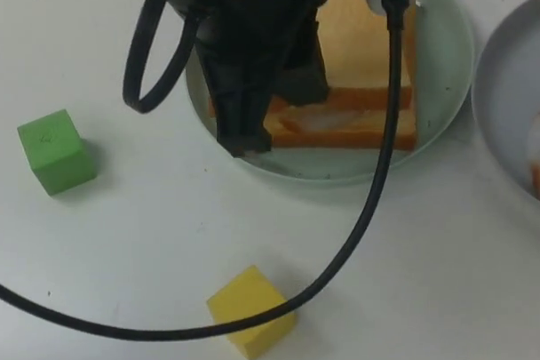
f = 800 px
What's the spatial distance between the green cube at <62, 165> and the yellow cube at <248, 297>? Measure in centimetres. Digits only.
15.4

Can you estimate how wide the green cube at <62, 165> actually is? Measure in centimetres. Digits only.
3.6

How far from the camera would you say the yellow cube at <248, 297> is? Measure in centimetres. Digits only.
45.6

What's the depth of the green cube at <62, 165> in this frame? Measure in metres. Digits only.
0.515

